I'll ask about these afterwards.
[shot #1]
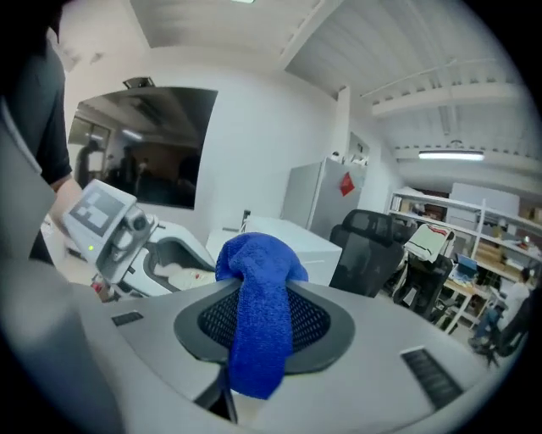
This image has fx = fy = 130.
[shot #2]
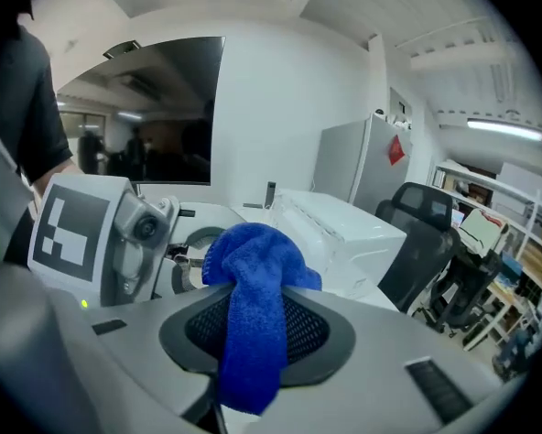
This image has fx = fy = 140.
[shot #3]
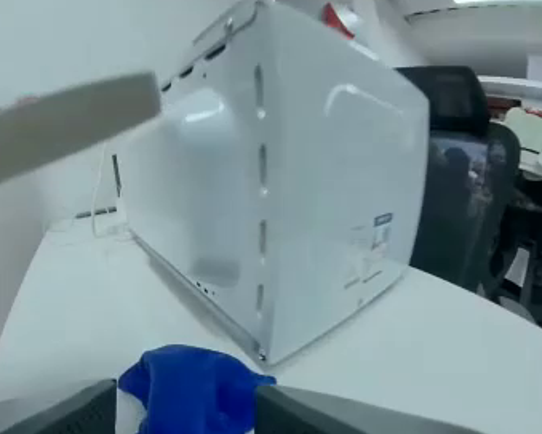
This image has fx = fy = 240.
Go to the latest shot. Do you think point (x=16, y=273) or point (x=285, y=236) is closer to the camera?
point (x=285, y=236)

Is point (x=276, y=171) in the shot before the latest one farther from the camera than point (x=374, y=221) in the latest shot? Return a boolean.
True

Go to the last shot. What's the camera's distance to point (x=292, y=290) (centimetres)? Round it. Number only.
16

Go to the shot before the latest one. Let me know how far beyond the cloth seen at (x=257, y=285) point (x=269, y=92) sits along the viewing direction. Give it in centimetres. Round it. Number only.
74

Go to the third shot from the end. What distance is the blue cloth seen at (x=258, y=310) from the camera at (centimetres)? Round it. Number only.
8

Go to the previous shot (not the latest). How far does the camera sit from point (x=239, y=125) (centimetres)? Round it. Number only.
90

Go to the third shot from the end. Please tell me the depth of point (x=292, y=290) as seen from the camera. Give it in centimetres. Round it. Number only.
9

